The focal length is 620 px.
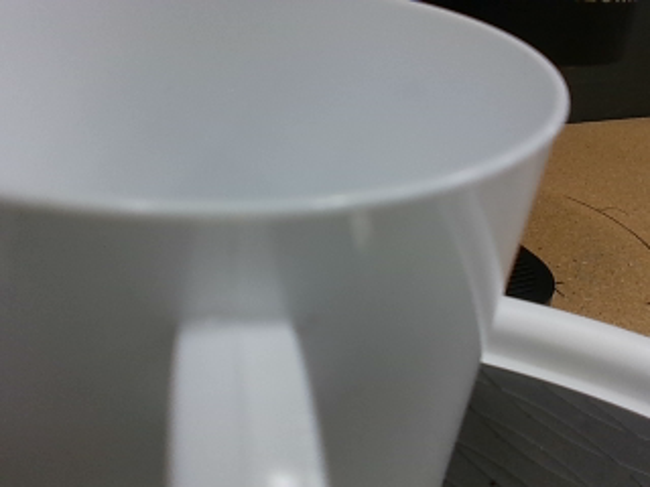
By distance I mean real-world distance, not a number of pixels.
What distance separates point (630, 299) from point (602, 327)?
0.406m

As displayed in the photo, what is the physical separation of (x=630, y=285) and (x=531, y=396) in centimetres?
43.7

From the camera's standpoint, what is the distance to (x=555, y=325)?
0.465 feet

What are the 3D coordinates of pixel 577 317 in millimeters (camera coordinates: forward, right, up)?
(144, 56, -17)

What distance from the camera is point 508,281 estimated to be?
45.7 cm

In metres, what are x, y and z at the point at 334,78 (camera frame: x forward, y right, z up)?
(0.100, 0.000, 0.026)

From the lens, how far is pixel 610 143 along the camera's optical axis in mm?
823

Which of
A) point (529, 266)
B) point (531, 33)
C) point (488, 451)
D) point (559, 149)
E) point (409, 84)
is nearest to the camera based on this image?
point (409, 84)

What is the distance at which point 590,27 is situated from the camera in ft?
1.079

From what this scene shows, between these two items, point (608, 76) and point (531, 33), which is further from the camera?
point (608, 76)

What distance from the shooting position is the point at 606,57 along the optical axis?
34.2 centimetres

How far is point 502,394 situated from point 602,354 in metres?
0.024

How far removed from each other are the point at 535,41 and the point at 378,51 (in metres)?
0.268

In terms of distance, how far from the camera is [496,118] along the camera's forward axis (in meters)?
0.081

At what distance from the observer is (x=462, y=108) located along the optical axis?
0.287 ft

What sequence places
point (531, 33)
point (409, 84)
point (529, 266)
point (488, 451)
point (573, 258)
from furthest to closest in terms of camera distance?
1. point (573, 258)
2. point (529, 266)
3. point (531, 33)
4. point (488, 451)
5. point (409, 84)

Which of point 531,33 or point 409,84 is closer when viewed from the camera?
point 409,84

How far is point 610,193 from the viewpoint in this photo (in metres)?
0.683

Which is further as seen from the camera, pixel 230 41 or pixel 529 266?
pixel 529 266

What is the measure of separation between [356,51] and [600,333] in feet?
0.284

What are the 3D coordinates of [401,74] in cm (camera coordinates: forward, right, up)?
(9.4, 1.0, 2.5)

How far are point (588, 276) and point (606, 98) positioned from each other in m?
0.458

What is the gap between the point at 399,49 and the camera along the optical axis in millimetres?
93
